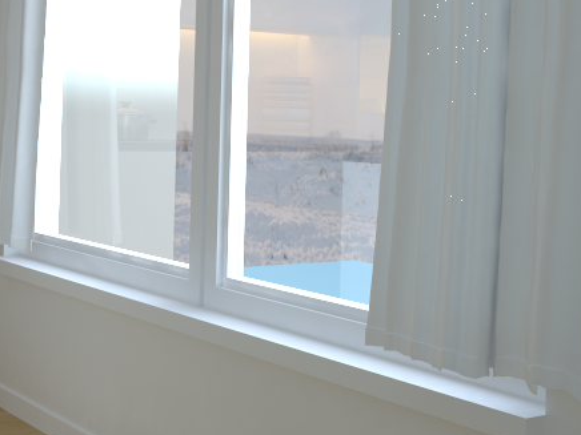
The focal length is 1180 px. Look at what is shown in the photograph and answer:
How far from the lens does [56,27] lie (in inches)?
167

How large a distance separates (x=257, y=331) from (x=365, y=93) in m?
0.66

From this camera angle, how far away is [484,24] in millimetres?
2091

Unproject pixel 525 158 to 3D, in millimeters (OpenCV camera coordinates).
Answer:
(416, -103, 2073)

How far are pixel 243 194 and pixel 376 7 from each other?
0.74 meters

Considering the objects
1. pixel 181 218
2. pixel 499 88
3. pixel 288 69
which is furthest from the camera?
pixel 181 218

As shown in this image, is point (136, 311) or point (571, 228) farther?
point (136, 311)

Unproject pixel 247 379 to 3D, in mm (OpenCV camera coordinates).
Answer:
(-107, 402, 3016)

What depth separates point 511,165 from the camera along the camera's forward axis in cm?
209

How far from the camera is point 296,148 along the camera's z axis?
2.97 meters

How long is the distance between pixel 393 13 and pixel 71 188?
2057 mm

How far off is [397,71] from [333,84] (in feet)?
1.62

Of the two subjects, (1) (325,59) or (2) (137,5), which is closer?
(1) (325,59)

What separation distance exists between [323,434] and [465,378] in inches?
18.0

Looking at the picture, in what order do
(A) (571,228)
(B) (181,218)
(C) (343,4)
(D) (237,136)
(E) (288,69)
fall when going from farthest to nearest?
(B) (181,218) → (D) (237,136) → (E) (288,69) → (C) (343,4) → (A) (571,228)

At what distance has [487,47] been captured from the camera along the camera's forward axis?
2089mm

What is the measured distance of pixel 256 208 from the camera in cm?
314

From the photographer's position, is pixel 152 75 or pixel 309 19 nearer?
pixel 309 19

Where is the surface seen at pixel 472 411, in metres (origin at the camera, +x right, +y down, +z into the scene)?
(0.34, 0.36, 2.25)

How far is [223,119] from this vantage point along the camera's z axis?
3225 mm

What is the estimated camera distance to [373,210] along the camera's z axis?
2.72 m

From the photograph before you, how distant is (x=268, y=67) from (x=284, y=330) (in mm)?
681

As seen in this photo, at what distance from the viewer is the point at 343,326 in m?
2.77
